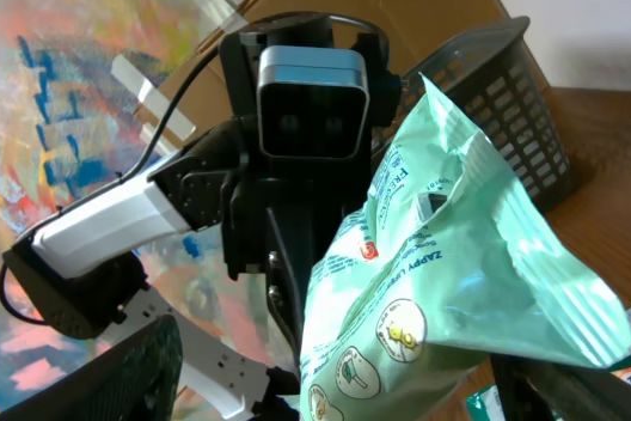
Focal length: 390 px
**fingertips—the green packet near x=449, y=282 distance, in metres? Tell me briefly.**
The green packet near x=449, y=282 lies roughly 0.037 metres from the fingertips.

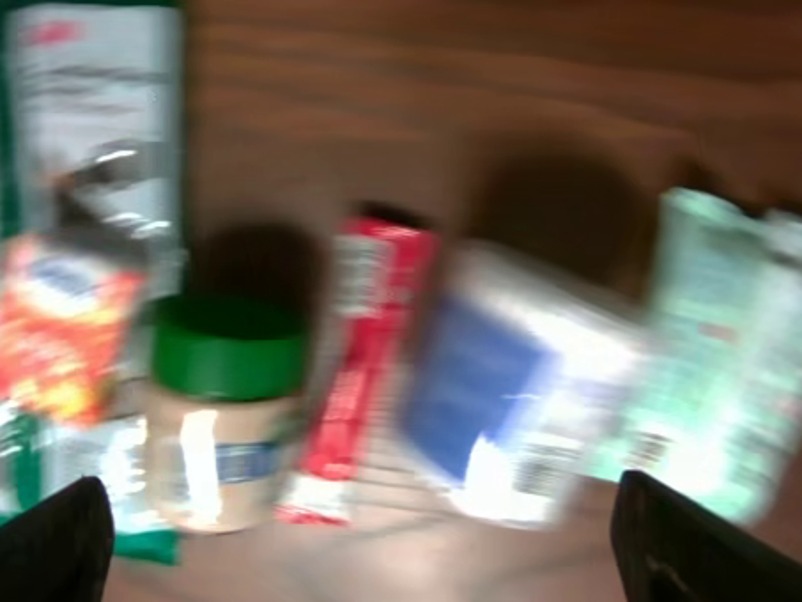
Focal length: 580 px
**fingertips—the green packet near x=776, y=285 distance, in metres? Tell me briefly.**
The green packet near x=776, y=285 lies roughly 0.202 metres from the fingertips.

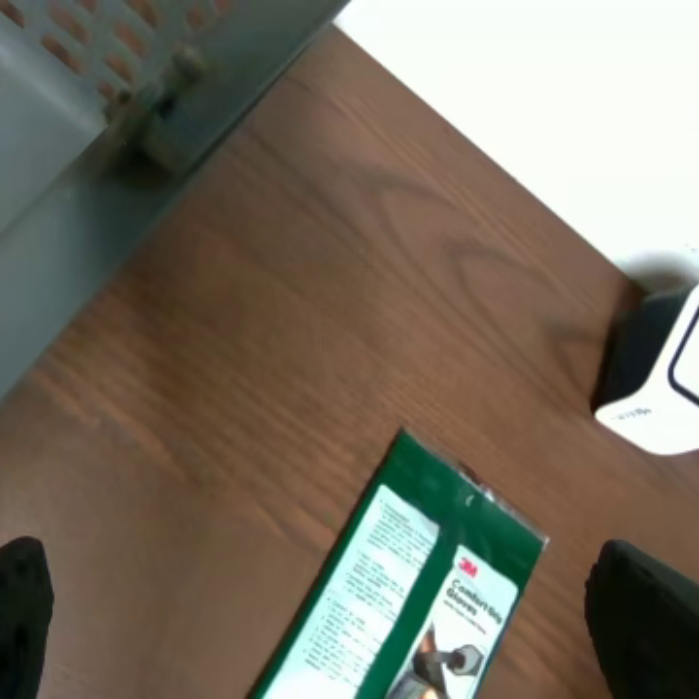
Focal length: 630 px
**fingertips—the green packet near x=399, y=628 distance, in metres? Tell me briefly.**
The green packet near x=399, y=628 lies roughly 0.333 metres from the fingertips.

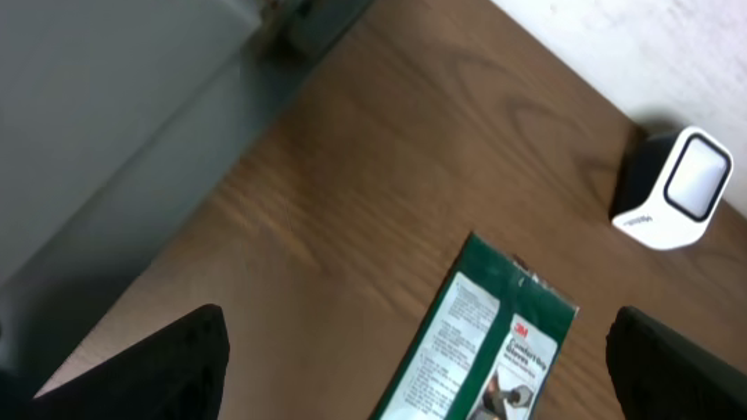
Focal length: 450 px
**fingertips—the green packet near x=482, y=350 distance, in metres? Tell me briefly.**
The green packet near x=482, y=350 lies roughly 0.340 metres from the fingertips.

